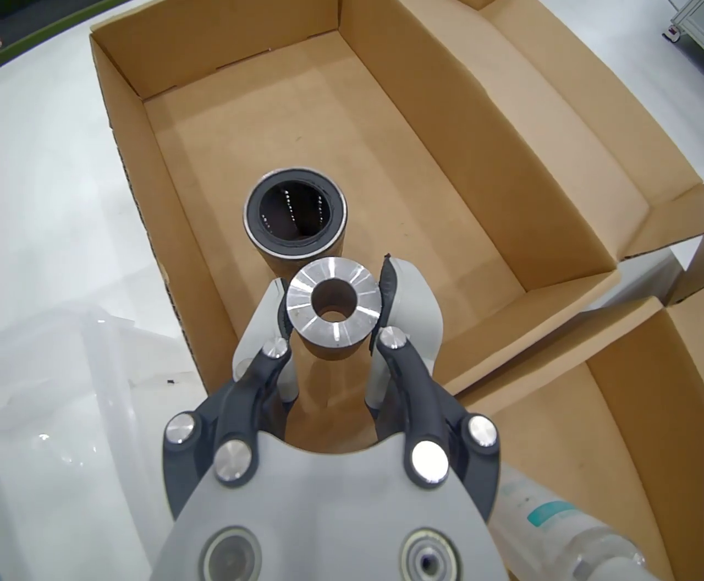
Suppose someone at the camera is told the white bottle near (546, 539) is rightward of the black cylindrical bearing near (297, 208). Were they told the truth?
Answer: yes
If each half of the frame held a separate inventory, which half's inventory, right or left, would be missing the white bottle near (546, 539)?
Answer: left
